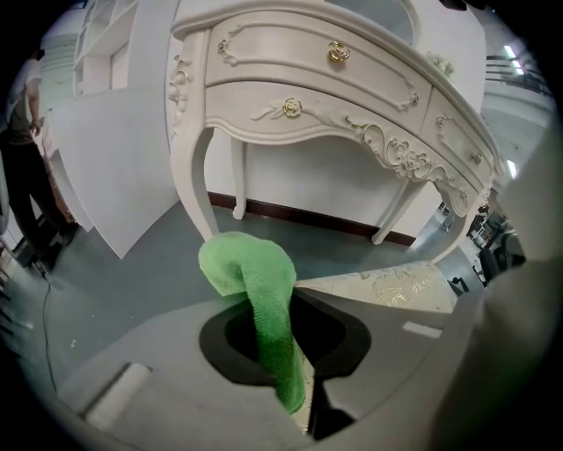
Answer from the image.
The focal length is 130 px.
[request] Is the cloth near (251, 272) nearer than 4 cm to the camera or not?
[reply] no
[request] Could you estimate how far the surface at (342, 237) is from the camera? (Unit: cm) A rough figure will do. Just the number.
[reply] 85
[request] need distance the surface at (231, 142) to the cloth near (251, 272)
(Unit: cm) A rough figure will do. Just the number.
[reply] 60
